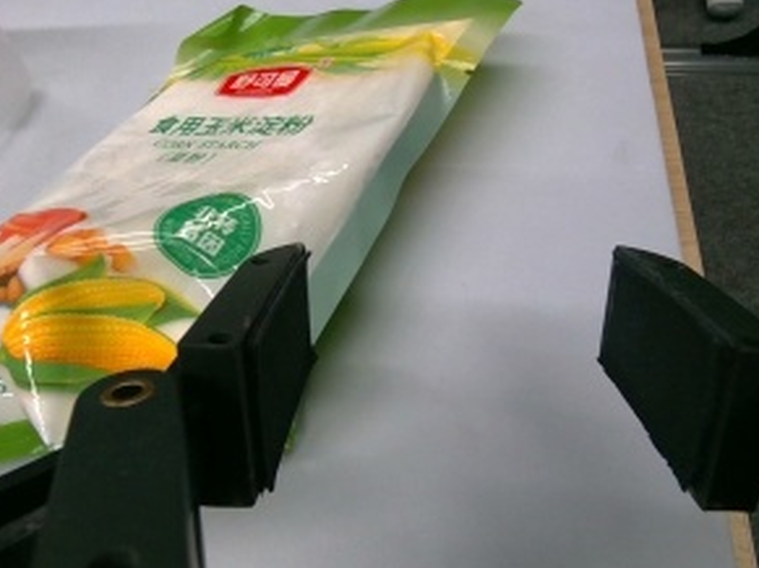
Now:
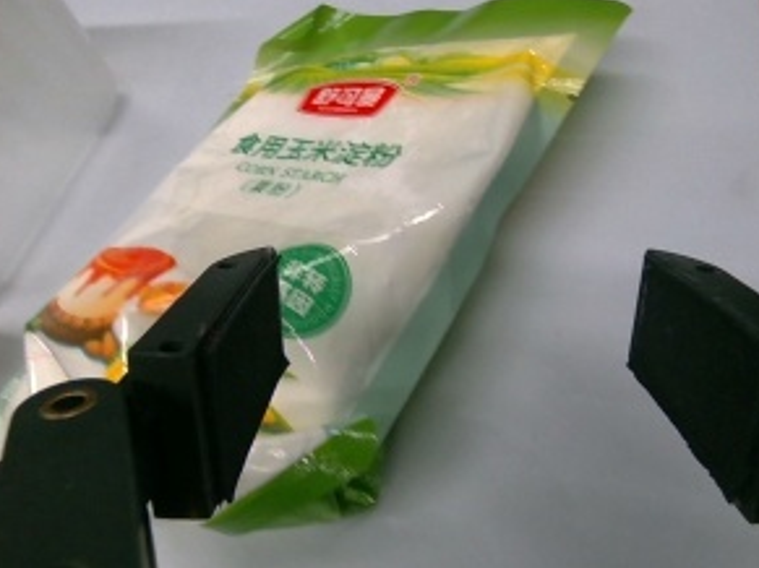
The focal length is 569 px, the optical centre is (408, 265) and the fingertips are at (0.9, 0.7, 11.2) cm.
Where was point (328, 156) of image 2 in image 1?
[243, 128]
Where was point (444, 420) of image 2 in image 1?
[358, 365]
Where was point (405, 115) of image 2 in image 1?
[317, 92]
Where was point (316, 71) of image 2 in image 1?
[235, 61]
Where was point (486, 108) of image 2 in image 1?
[391, 79]
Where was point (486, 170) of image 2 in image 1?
[391, 129]
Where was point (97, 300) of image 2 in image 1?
[3, 254]
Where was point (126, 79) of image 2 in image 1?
[43, 77]
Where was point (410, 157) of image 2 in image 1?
[321, 124]
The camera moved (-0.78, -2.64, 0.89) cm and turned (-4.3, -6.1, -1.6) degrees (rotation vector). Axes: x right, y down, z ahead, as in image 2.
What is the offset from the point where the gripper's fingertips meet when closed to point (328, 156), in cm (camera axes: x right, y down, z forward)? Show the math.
In image 1: (243, 128)
Lens distortion: small
With the camera's turn undone = (243, 128) rotated by (4.3, 6.1, 1.6) degrees = (309, 82)
Disparity in y = 82 − 156 = -74 px
Pixels from centre = 82 − 265 = -183 px
Depth = (focal length × move down − pixels from centre × move ahead) / disparity = (569 × (-2.64) − (-183) × 0.89) / (-74) = (-1502.16 − (-162.87)) / (-74) = -1339.29 / (-74) = 18.1 cm
Right of the camera = (x − centre x) × depth / focal length = (328 − 408) × 18.1 / 569 = -2.5 cm
Down from the camera = (y − centre y) × depth / focal length = (156 − 265) × 18.1 / 569 = -3.5 cm
From the fingertips = (right, down, depth) − fingertips = (-2.5, -3.5, 18.1) − (0.9, 0.7, 11.2) = (-3.4, -4.2, 6.9) cm
If I closed now, would that point be between the fingertips? no
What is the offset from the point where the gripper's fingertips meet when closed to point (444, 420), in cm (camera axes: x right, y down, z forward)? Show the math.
In image 1: (358, 365)
Lens distortion: small
With the camera's turn undone = (358, 365) rotated by (4.3, 6.1, 1.6) degrees = (417, 321)
Disparity in y = 321 − 420 = -99 px
Pixels from centre = 321 − 265 = 56 px
Depth = (focal length × move down − pixels from centre × move ahead) / disparity = (569 × (-2.64) − 56 × 0.89) / (-99) = (-1502.16 − 49.84) / (-99) = -1552 / (-99) = 15.7 cm
Right of the camera = (x − centre x) × depth / focal length = (444 − 408) × 15.7 / 569 = 1.0 cm
Down from the camera = (y − centre y) × depth / focal length = (420 − 265) × 15.7 / 569 = 4.3 cm
From the fingertips = (right, down, depth) − fingertips = (1.0, 4.3, 15.7) − (0.9, 0.7, 11.2) = (0.1, 3.6, 4.5) cm
If I closed now, would that point be between the fingertips? no
